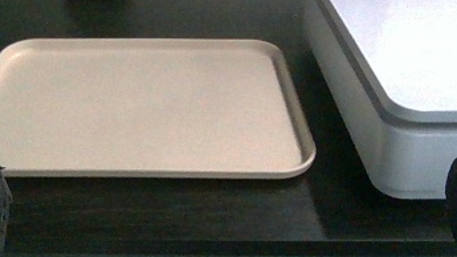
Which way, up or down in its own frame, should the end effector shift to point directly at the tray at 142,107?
down
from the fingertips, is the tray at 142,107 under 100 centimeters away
yes
